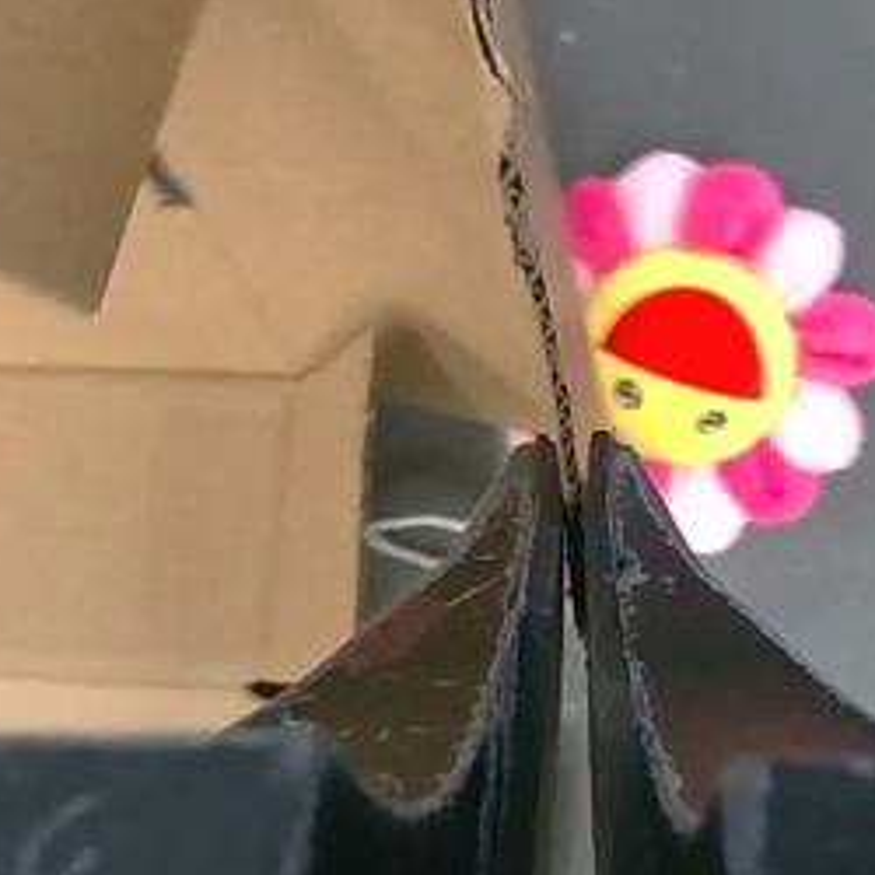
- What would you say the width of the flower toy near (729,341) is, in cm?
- Probably around 4.6 cm.
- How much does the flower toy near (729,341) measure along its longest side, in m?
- Best guess, 0.071 m.
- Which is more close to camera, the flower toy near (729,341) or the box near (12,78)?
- Closer: the box
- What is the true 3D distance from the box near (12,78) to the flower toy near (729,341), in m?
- They're about 0.136 m apart.
